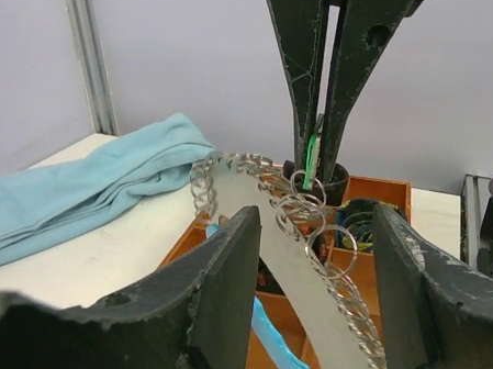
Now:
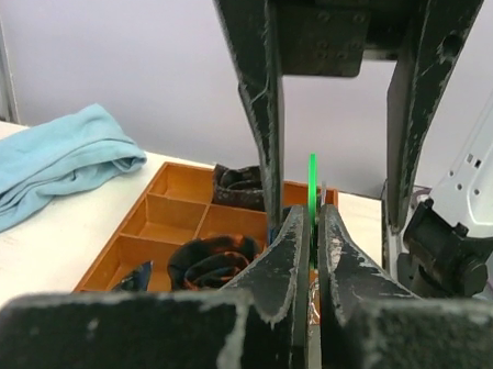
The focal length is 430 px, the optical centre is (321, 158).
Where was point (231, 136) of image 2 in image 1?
hidden
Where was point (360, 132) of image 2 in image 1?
[434, 124]
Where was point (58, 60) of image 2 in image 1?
[148, 77]
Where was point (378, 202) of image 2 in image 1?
[456, 197]
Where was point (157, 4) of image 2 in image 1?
[229, 15]
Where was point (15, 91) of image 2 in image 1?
[115, 108]
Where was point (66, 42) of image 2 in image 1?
[153, 59]
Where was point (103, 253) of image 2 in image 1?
[178, 243]
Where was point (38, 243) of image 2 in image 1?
[127, 237]
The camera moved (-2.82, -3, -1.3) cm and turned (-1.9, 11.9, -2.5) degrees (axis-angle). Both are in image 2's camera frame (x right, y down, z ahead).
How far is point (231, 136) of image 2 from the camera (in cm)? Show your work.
Match in image 1: hidden, so can't triangulate
Estimated depth: about 78.1 cm
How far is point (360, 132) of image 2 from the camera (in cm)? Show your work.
Match in image 1: (434, 124)
Lens distortion: small
Without the rotation = (434, 124) rotated by (1.9, -11.9, 2.5) degrees = (344, 114)
Parallax in y = 114 - 132 = -18 px
Pixels from centre = 114 - 158 = -44 px
Depth = (focal length * move down - pixels from centre * move ahead) / parallax = (430 * (-3) - (-44) * (-1.3)) / (-18) = (-1290 - 57.2) / (-18) = -1347.2 / (-18) = 74.8 cm
